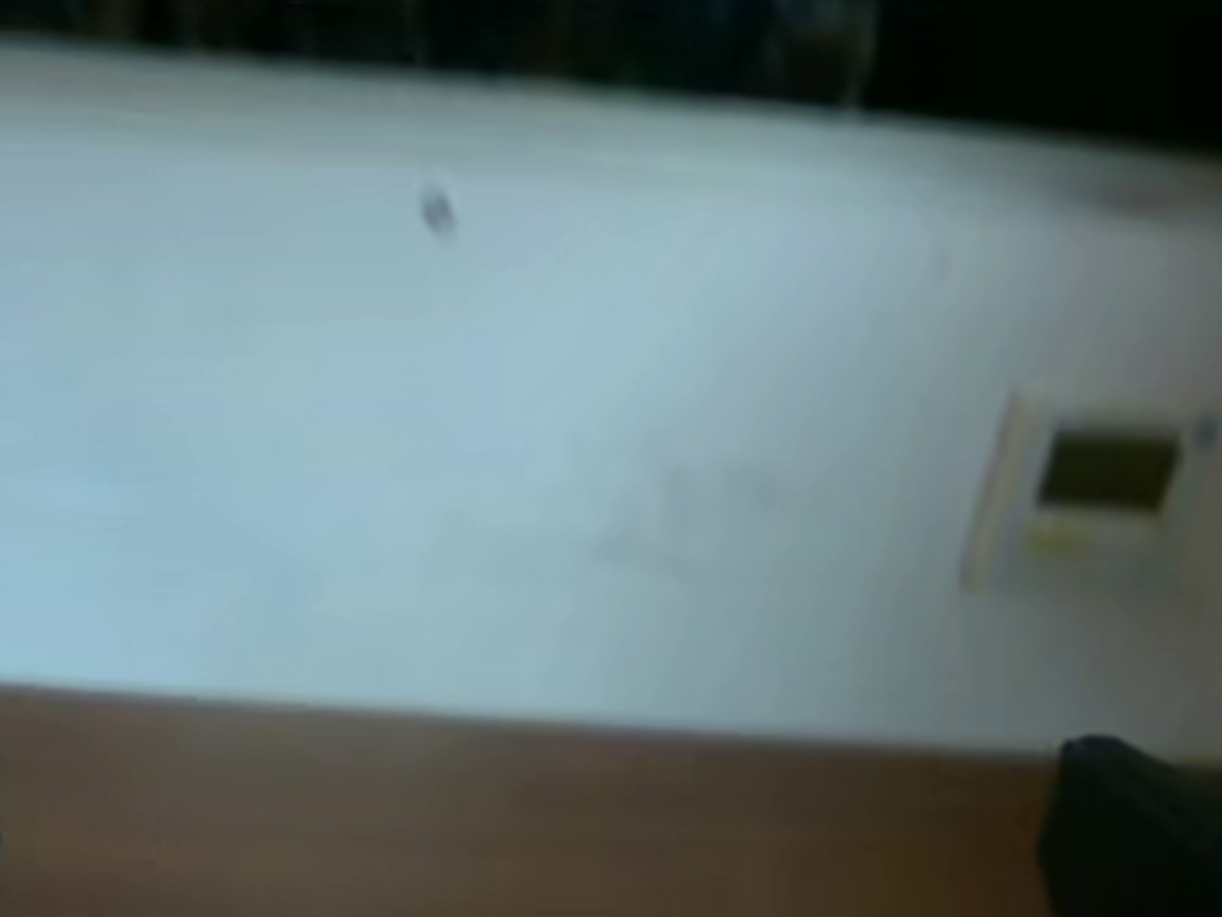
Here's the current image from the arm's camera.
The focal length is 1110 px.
From the middle of the image, which direction, left or right, should a sideways sweep go so that it meets the small pale plate at [1104, 477] on its way to the border?

right

If the small pale plate at [1104, 477] swapped spots with whatever lies at the centre of the frame, would the small pale plate at [1104, 477] head right or left?

left

